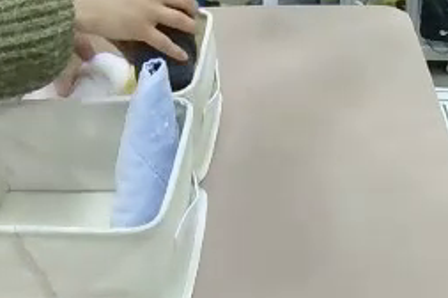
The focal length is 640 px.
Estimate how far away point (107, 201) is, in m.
0.793
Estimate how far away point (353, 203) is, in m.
0.765
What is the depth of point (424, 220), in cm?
73.3
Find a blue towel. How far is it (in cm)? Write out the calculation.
Pixel: (149, 141)
Endpoints: (121, 140), (176, 151)
Apparent span = √((176 - 121)² + (151 - 140)²) = 56 px
Actual span ≈ 5.8 cm
Distance = focal length × actual span / apparent span = 640 × 5.8 / 56 = 66.3 cm
